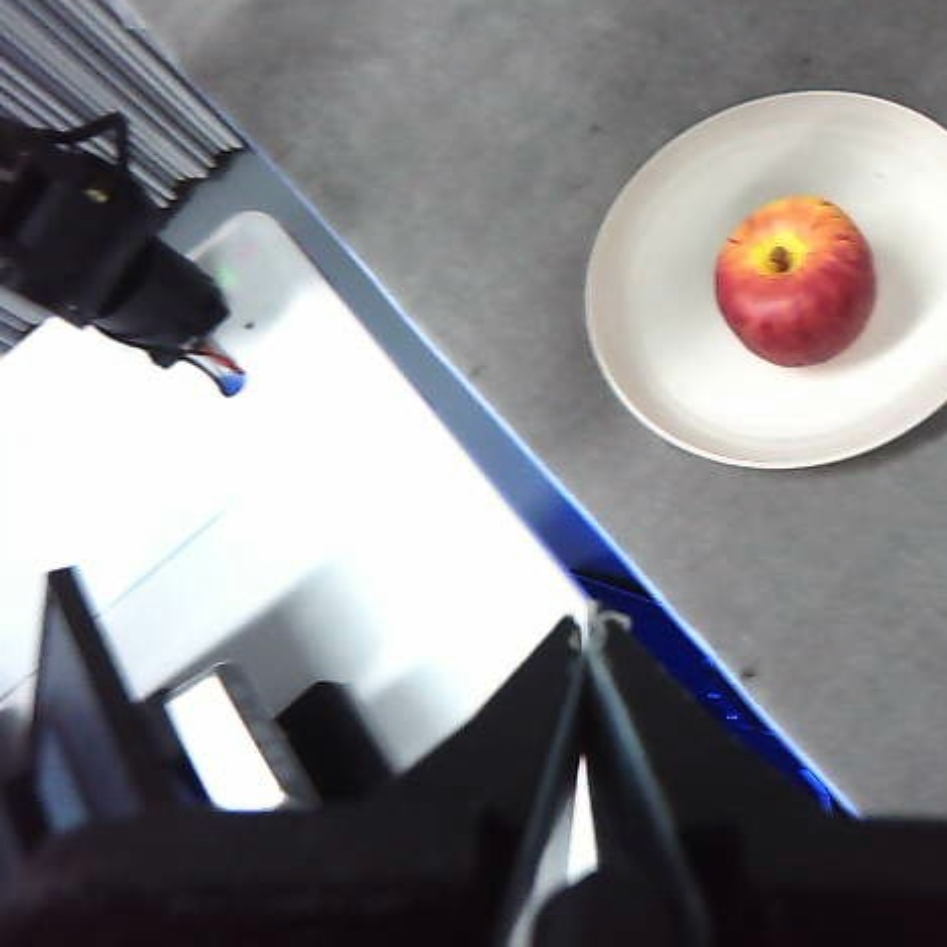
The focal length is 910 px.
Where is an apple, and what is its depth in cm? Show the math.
Location: (794, 269)
Edges: (748, 216), (845, 345)
Size in pixels = √((845 − 748)² + (345 − 216)²) = 161 px
Physical size ≈ 7.2 cm
Distance = focal length × physical size ÷ size in pixels = 910 × 7.2 ÷ 161 = 40.7 cm
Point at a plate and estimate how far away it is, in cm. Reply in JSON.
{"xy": [929, 211], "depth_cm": 44.2}
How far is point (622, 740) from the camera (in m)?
0.10
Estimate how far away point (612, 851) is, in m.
0.10
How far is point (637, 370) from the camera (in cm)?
45.8
